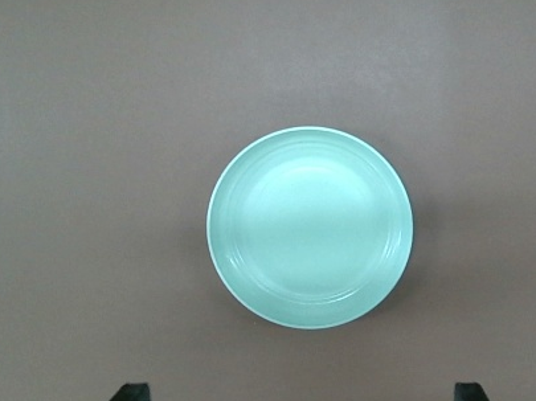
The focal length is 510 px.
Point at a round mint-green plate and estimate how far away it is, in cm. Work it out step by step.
Location: (310, 220)
Edges: (237, 155), (381, 299)
Size in pixels = sqrt((381 - 237)**2 + (299 - 155)**2) = 204 px
Real size ~ 19.8 cm
Distance from the camera = focal length * real size / size in pixels = 510 * 19.8 / 204 = 49.5 cm
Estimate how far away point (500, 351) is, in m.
0.535
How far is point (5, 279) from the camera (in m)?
0.531
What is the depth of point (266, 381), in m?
0.542
